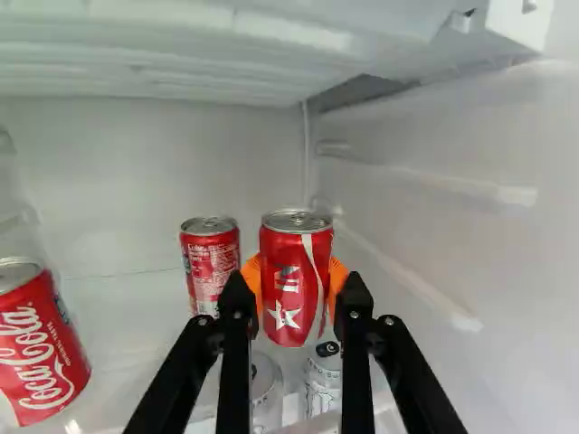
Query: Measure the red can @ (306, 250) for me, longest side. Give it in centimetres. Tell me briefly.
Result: Looks like 10.4 cm.
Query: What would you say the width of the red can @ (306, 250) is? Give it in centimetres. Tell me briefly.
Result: 5.0 cm, roughly.
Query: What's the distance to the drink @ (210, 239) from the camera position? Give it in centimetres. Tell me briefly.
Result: It's about 20.1 cm away.
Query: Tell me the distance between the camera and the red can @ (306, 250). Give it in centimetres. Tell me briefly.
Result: Roughly 14.3 cm from the viewpoint.
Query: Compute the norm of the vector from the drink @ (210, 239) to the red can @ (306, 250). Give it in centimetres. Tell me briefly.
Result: Roughly 10.5 cm in a straight line.
